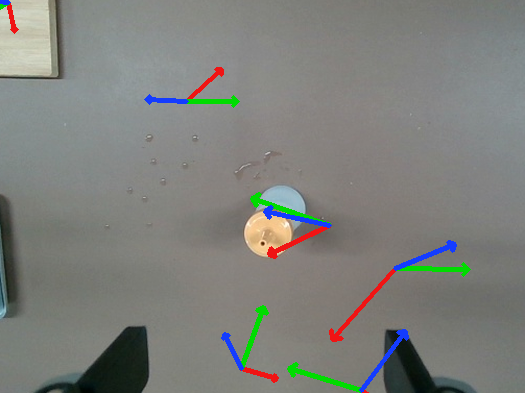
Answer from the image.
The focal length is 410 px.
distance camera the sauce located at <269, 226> 43.8 cm
